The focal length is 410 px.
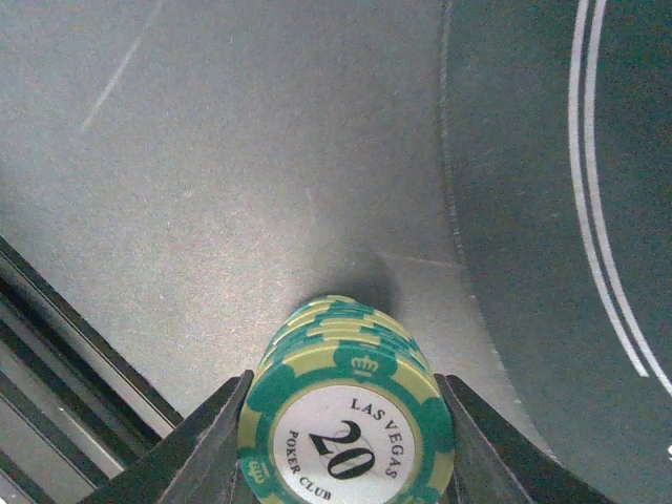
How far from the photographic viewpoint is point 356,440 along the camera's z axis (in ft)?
0.234

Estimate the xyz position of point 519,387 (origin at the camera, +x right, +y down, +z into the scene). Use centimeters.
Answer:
(7.4, 5.3, 16.2)

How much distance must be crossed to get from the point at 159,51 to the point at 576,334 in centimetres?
19.4

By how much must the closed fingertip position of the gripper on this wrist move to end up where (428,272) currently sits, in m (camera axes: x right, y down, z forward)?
(0.035, -0.026, 0.064)

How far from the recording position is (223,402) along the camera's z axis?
0.074 metres

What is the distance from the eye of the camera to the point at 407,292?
0.162 m

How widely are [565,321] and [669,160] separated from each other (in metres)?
0.068

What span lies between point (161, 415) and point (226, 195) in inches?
4.09

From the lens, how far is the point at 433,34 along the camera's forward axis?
0.480ft

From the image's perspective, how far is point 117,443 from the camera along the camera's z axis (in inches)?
7.30

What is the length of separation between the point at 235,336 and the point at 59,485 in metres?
0.113

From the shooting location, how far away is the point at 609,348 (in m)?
0.156

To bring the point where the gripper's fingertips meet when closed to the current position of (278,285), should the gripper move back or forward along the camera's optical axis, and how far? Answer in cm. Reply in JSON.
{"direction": "forward", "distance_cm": 7.1}

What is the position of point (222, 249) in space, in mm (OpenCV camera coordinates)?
(-44, -2, 166)

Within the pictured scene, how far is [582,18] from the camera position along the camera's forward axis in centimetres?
14.0

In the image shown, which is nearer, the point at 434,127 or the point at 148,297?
the point at 434,127

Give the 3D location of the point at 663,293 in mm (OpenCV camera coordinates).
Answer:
(123, 15, 151)

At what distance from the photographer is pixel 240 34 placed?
0.152 metres

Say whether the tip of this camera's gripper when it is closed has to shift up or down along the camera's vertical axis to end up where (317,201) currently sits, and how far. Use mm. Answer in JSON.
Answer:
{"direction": "up", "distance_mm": 54}

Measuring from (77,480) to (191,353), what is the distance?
0.085 meters

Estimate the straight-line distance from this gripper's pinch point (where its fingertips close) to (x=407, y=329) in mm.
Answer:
74

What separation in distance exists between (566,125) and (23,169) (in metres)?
0.213

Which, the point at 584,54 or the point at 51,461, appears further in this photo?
the point at 51,461

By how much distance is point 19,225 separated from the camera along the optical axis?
6.78 inches

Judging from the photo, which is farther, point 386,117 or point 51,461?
point 51,461
